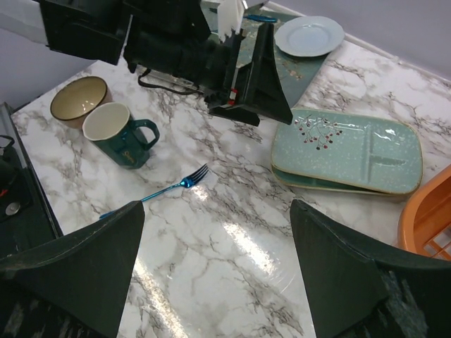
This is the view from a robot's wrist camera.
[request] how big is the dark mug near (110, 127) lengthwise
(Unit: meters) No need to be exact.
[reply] 0.12 meters.
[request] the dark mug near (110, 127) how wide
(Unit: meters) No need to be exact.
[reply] 0.08 meters.
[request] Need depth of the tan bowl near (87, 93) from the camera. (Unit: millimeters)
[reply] 622 millimeters.
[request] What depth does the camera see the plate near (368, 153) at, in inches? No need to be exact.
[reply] 17 inches.
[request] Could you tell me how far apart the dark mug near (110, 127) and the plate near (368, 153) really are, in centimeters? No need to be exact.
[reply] 42 centimeters.
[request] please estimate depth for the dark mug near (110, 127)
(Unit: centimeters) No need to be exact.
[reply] 45 centimeters.
